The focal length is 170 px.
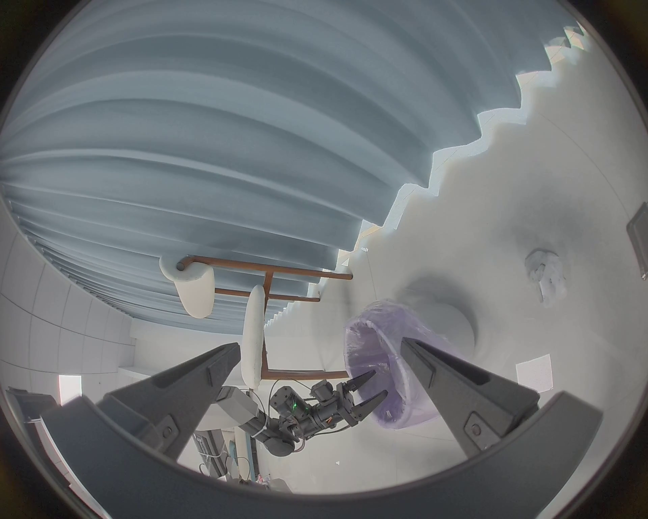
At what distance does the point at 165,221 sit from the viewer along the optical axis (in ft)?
1.805

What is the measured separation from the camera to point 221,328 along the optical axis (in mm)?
2672

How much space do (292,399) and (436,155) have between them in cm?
78.4

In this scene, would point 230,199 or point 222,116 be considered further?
point 230,199

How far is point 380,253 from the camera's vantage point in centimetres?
69.3

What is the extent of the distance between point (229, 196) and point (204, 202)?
8.9cm

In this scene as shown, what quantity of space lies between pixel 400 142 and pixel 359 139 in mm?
138

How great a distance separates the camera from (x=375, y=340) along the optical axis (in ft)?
1.227

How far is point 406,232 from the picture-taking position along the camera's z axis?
1.926 ft

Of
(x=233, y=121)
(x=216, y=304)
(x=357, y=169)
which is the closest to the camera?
(x=233, y=121)

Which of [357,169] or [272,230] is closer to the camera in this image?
[357,169]

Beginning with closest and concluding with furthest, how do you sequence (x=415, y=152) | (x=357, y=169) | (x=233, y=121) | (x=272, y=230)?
(x=233, y=121) → (x=415, y=152) → (x=357, y=169) → (x=272, y=230)

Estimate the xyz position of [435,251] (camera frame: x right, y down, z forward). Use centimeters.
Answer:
(33.8, -2.9, 47.7)

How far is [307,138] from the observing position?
1.381 feet

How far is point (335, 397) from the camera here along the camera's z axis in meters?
0.312

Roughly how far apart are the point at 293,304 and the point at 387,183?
1.199m

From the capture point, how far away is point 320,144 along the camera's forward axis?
1.438ft

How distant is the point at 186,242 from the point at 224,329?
276.0cm

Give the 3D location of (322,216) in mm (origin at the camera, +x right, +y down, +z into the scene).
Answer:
(-4, -176, 687)

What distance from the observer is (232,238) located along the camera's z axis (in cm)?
69.2

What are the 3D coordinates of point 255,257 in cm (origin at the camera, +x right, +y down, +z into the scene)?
(-31.8, -1.3, 78.2)

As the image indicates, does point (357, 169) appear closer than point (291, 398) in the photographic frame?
No

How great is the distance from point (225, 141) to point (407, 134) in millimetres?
495
